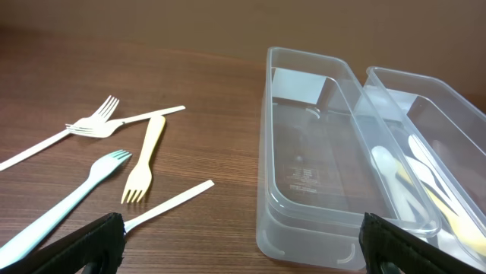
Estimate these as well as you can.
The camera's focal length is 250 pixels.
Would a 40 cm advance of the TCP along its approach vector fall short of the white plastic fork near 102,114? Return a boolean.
False
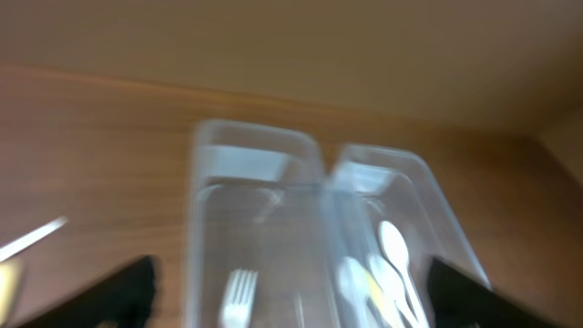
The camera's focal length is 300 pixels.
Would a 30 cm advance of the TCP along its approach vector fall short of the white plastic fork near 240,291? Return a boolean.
False
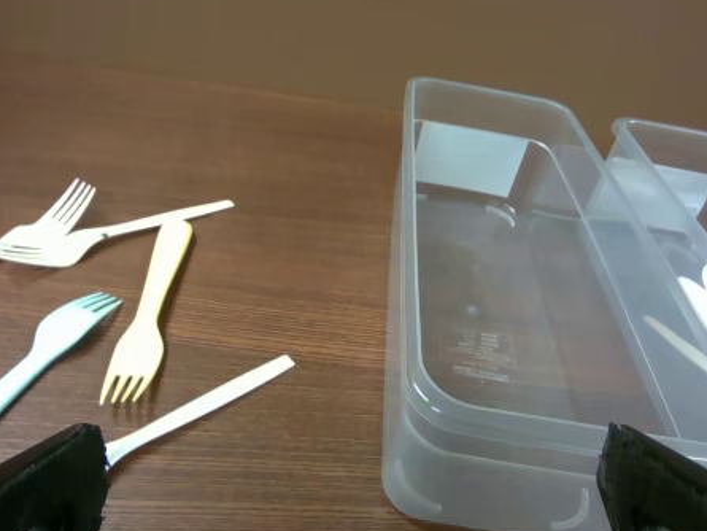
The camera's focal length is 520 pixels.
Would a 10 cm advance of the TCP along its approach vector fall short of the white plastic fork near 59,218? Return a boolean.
True
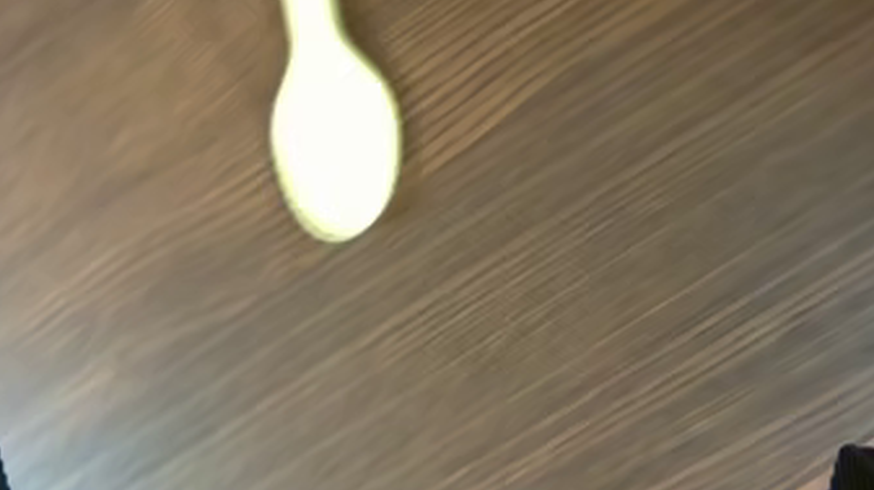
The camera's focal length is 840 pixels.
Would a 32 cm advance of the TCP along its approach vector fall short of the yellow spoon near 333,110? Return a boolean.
False
